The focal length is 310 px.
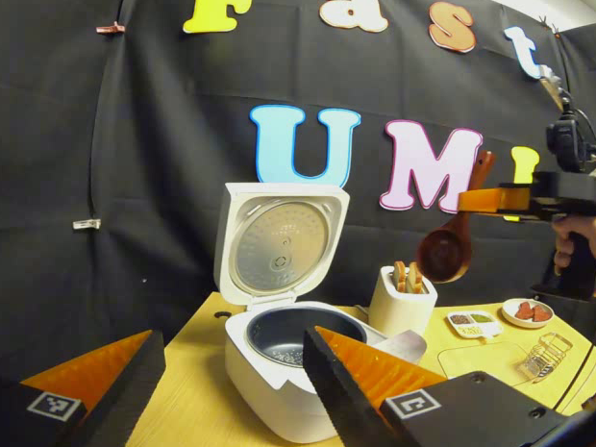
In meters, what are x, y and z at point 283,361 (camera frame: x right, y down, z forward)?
(-0.011, 0.220, 0.394)

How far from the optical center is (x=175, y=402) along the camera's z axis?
1.326 ft

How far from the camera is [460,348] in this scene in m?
0.638

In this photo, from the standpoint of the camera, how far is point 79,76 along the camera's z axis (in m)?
0.637

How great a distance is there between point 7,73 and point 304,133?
0.842m

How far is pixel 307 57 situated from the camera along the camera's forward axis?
84.3cm

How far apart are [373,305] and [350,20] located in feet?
3.270

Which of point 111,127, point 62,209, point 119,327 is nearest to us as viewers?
point 62,209

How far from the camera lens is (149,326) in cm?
96.7

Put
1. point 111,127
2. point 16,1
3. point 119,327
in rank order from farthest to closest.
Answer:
point 119,327, point 111,127, point 16,1

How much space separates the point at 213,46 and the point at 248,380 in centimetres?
102.2

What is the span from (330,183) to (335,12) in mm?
667

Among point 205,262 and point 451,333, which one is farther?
point 205,262

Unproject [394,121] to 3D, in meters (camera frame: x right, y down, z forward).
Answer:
(0.315, -0.344, 0.881)

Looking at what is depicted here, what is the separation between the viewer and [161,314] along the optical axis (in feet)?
3.167

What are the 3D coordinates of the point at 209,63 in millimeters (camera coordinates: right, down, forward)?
(-260, -575, 825)

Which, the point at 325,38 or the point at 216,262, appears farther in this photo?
the point at 325,38

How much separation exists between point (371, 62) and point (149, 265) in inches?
41.15

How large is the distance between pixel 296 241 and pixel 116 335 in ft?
2.788

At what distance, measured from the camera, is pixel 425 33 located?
0.818 metres

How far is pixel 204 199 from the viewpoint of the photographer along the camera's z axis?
881 millimetres

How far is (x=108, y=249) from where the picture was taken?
85.0 cm

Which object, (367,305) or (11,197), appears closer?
(11,197)
